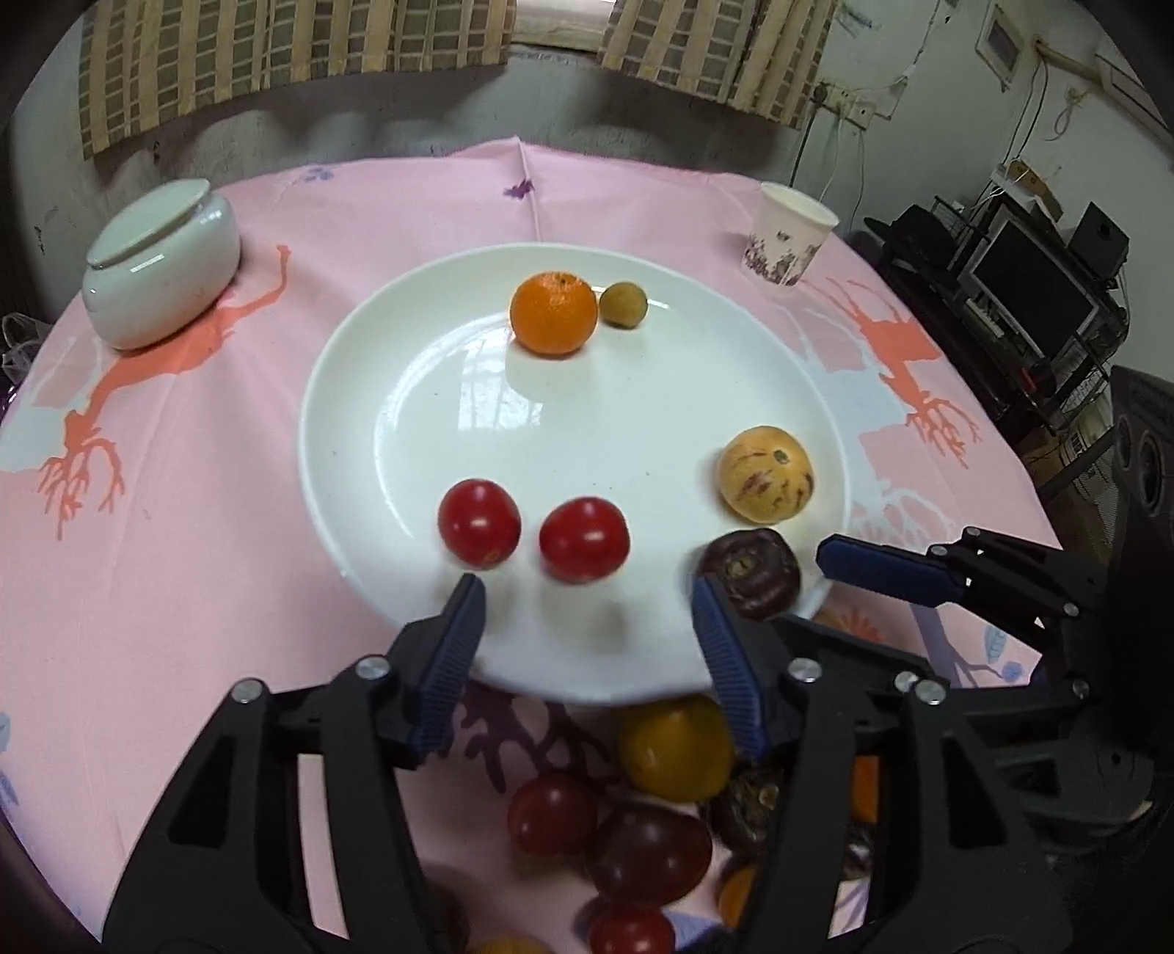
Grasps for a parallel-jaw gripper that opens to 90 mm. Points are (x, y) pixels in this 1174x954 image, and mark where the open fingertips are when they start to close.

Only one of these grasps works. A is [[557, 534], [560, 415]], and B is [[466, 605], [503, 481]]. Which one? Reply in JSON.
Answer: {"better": "B", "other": "misses"}

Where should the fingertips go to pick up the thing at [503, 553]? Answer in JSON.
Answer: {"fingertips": [[479, 613], [482, 472]]}

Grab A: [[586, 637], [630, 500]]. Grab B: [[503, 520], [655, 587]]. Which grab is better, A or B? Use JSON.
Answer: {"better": "A", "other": "blocked"}

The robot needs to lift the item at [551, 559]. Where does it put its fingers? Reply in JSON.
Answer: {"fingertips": [[569, 636], [588, 484]]}

